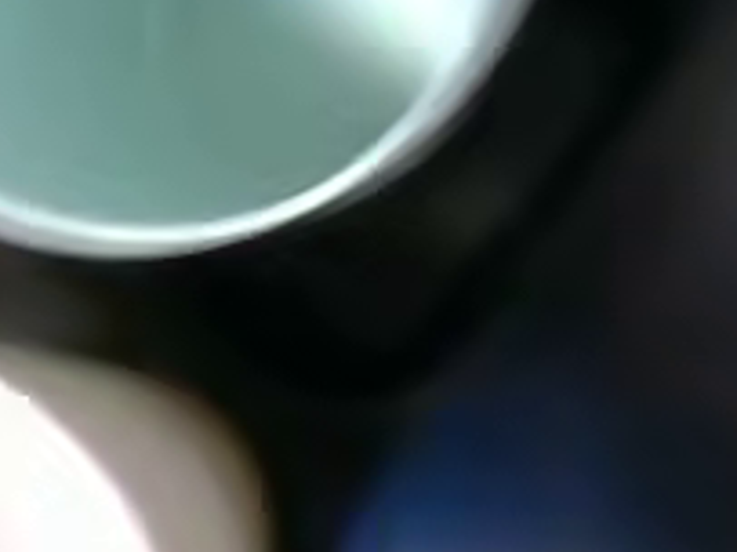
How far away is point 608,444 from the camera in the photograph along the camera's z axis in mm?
211

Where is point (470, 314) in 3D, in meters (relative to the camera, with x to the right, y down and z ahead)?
(0.019, 0.007, 0.213)

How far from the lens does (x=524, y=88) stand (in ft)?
0.687

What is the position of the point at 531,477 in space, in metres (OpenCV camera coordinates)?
(0.030, 0.037, 0.213)

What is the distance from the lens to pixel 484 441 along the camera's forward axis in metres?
0.214

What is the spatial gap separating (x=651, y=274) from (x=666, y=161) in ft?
0.066

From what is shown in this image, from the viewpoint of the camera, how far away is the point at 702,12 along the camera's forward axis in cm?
20.4

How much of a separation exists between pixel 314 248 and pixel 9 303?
55mm

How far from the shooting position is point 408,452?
21.7cm

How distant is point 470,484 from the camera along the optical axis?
0.215 meters

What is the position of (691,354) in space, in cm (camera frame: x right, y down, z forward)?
(5.8, 1.4, 20.8)

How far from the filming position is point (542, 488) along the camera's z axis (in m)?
0.213

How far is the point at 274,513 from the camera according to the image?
22.1cm

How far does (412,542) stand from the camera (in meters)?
0.218
